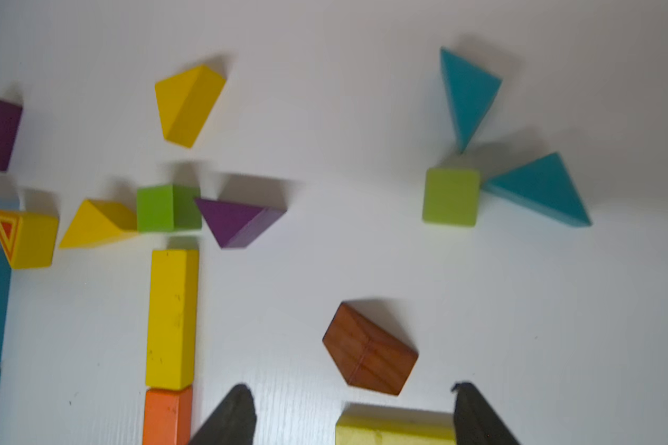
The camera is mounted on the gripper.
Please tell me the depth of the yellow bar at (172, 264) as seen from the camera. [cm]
25.3 cm
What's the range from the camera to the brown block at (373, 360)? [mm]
207 mm
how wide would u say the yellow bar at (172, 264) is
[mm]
32 mm
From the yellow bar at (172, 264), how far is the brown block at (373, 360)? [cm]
15.4 cm
